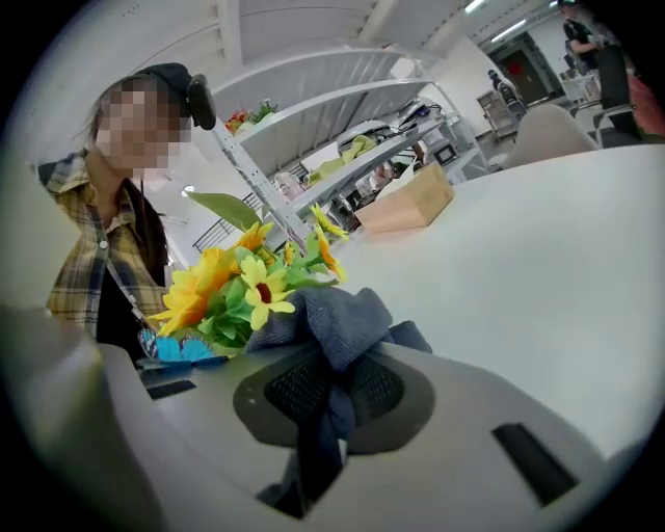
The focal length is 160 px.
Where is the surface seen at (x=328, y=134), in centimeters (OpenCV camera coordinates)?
(-6.9, -108.3, 113.6)

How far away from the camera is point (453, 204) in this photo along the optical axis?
0.251 meters

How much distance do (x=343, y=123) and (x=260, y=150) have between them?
817mm

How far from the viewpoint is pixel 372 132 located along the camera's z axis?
2.750 ft

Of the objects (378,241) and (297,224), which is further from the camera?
(297,224)

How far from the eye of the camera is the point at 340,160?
863 mm

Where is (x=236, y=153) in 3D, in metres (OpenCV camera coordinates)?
(-0.444, -0.476, 0.545)

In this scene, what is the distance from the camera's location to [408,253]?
23.7 cm

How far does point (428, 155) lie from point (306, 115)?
1.263 m

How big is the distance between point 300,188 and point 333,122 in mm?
785

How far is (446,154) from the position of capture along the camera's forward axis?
1.194m

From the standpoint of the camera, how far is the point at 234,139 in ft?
1.740

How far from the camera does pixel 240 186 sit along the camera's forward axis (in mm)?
5712

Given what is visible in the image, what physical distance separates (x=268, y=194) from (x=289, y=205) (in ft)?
0.327

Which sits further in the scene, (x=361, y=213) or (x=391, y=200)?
(x=361, y=213)

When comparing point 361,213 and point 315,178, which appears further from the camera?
point 315,178

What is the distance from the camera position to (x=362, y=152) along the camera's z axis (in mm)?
741

